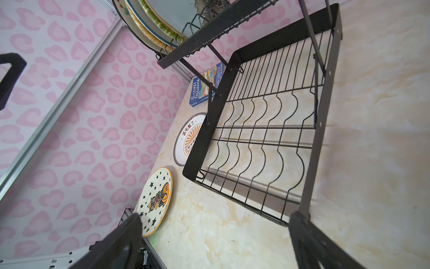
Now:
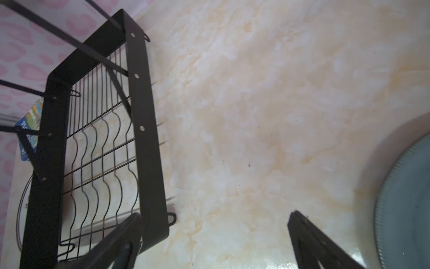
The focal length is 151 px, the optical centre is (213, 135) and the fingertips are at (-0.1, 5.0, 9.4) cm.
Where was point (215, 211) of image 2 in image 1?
[373, 250]
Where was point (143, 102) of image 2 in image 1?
[326, 99]
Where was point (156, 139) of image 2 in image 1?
[322, 139]
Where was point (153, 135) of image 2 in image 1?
[322, 134]
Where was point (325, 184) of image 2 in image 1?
out of view
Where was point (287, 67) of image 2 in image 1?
out of view
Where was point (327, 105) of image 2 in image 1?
out of view
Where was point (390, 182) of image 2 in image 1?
out of view
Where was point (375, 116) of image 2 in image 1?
out of view
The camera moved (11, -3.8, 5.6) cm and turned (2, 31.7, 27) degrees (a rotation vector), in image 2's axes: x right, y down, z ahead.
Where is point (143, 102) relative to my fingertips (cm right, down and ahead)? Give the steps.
Match in image 1: (326, 99)
Lens distortion: small
Without the rotation = (326, 99) rotated by (-2, -31.7, -27) degrees = (208, 89)
Shift in x = 208 - 143 = 65 px
Pixels from centre = 208 - 213 = -5 px
Depth = (focal length × move right - pixels from centre × move ahead) / shift = (151 × 11 - (-5) × 5.6) / 65 = (1661 - (-28)) / 65 = 1689 / 65 = 26.0 cm
Right of the camera ≈ -12.1 cm
Down from the camera ≈ -5.3 cm
Offset = (right, down, depth) - fingertips = (-12.1, -5.3, 26.0) - (-0.1, 5.0, 9.4) = (-12.0, -10.3, 16.6) cm
Between the fingers? no
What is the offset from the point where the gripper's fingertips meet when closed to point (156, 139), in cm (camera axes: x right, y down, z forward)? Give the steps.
Match in image 1: (322, 139)
Lens distortion: small
Without the rotation = (322, 139) rotated by (-2, -31.7, -27) degrees = (220, 120)
Shift in x = 220 - 156 = 64 px
Pixels from centre = 220 - 213 = 7 px
Depth = (focal length × move right - pixels from centre × move ahead) / shift = (151 × 11 - 7 × 5.6) / 64 = (1661 - 39.2) / 64 = 1621.8 / 64 = 25.3 cm
Right of the camera ≈ -9.7 cm
Down from the camera ≈ 0.8 cm
Offset = (right, down, depth) - fingertips = (-9.7, 0.8, 25.3) - (-0.1, 5.0, 9.4) = (-9.6, -4.2, 15.9) cm
Between the fingers? no
